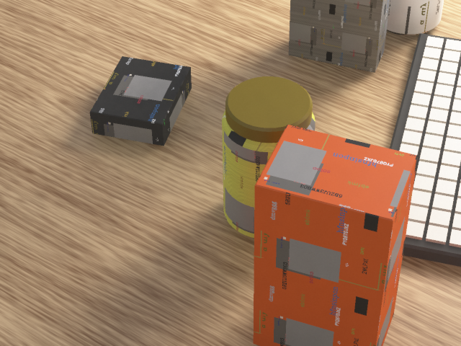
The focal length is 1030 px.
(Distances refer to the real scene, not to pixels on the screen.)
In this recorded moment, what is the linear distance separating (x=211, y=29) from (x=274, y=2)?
0.279 ft

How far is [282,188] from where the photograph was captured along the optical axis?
2.191 feet

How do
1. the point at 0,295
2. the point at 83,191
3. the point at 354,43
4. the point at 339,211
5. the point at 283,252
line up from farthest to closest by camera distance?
the point at 354,43 → the point at 83,191 → the point at 0,295 → the point at 283,252 → the point at 339,211

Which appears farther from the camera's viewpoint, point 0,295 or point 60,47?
point 60,47

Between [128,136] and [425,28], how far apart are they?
0.337 meters

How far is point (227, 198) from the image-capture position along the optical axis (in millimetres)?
854

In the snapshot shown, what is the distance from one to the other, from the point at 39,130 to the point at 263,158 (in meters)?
0.271

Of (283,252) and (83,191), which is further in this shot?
(83,191)

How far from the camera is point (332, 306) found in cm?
72.1

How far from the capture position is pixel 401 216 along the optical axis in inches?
27.01

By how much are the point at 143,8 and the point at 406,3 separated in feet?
0.926

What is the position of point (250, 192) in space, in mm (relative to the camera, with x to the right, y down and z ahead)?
(16, 15, 823)

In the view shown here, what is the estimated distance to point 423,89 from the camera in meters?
0.983

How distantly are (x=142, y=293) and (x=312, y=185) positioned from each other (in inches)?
8.48

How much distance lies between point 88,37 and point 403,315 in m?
0.470

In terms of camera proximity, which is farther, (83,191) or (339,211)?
(83,191)

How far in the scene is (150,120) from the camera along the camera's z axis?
937 mm

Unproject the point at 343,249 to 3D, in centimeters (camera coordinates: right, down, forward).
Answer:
(7.4, 5.0, 67.9)

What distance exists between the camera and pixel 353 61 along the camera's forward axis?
103.0cm

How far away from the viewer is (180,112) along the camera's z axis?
0.988 meters

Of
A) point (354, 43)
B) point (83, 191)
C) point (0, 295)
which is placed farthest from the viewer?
point (354, 43)

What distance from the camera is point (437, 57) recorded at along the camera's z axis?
3.347 ft

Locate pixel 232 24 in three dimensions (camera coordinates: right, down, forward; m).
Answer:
(0.002, -0.158, 1.095)
